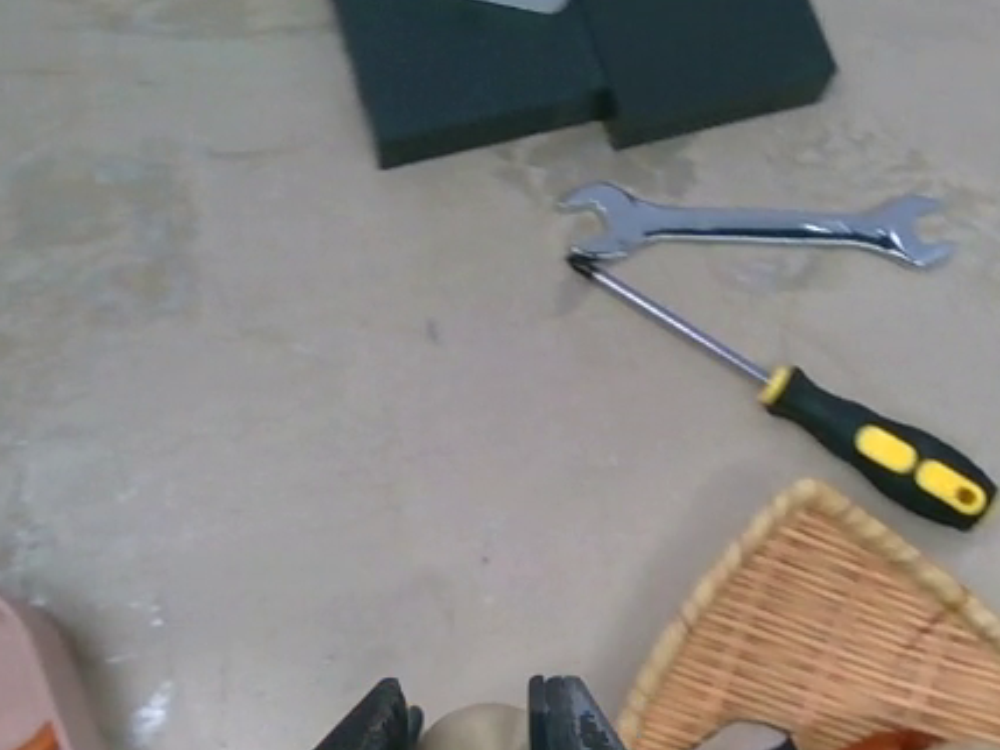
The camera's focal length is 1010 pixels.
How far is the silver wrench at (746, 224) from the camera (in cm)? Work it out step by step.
Physical size ≈ 13.9 cm
Edge pixels: (602, 221), (914, 228)
Size in the image = √((914 - 602)² + (228 - 221)²) = 312 px
Distance = focal length × physical size / size in the image = 1010 × 13.9 / 312 = 45.0 cm
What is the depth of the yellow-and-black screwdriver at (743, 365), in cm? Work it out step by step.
Physical size ≈ 19.7 cm
Edge pixels: (567, 260), (986, 512)
Size in the image = √((986 - 567)² + (512 - 260)²) = 489 px
Distance = focal length × physical size / size in the image = 1010 × 19.7 / 489 = 40.7 cm
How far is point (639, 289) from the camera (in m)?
0.425
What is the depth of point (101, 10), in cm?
42.7
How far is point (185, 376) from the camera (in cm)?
40.1
